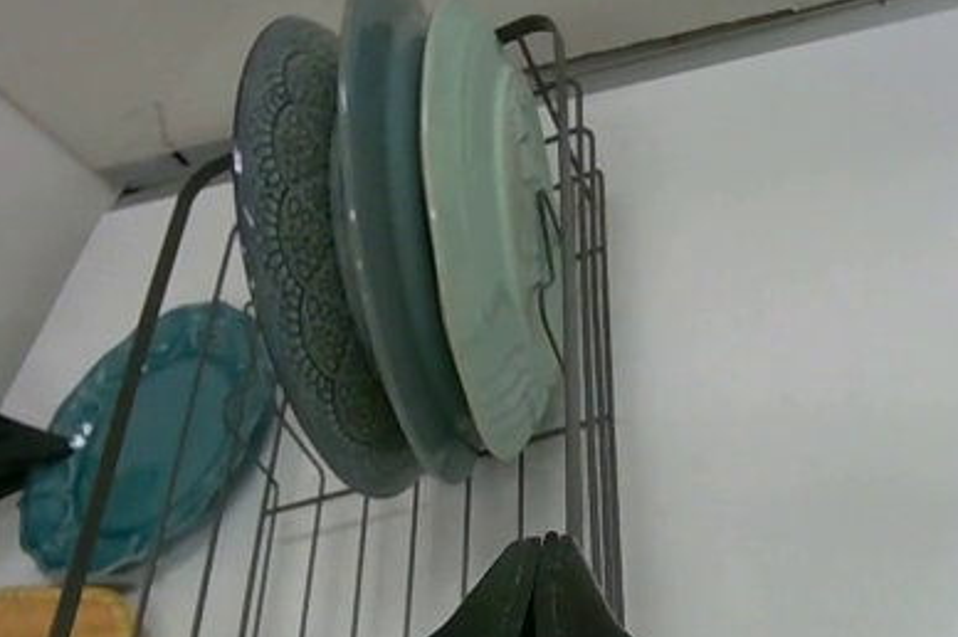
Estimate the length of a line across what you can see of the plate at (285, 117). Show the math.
Actual size ≈ 18.1 cm
Edge pixels: (267, 29), (355, 487)
Apparent size = √((355 − 267)² + (487 − 29)²) = 466 px
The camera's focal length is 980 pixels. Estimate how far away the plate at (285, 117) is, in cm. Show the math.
Depth = focal length × actual size / apparent size = 980 × 18.1 / 466 = 38.1 cm
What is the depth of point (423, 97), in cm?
34.3
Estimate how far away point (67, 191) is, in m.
0.869
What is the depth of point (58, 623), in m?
0.550
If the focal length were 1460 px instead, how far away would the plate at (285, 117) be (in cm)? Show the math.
Depth = focal length × actual size / apparent size = 1460 × 18.1 / 466 = 56.7 cm
